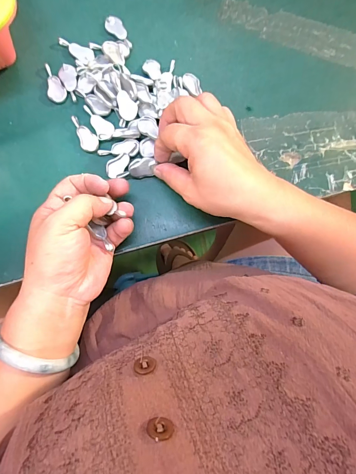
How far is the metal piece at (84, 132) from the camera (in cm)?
30.5
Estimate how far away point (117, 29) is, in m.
0.320
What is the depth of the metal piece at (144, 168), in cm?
29.7
